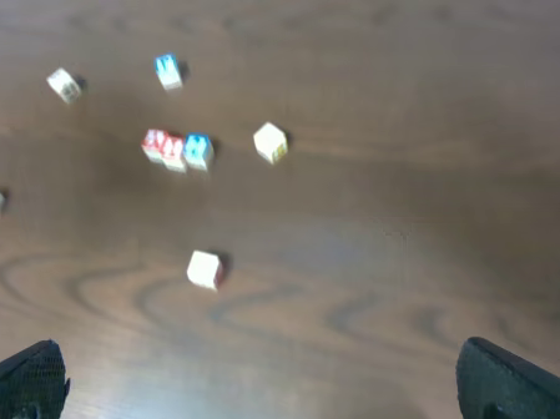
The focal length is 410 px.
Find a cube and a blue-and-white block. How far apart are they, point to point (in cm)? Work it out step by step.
Cube: pixel (271, 137), depth ≈ 52.4 cm
Blue-and-white block: pixel (167, 69), depth ≈ 59.7 cm
Offset across the image ≈ 19.0 cm
Depth offset = 59.7 - 52.4 = 7.3 cm
Total distance = √(offset across the image² + depth offset²) = √(19.0² + 7.3²) = 20.4 cm
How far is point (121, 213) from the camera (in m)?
0.545
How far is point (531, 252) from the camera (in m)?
0.447
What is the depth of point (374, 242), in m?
0.478
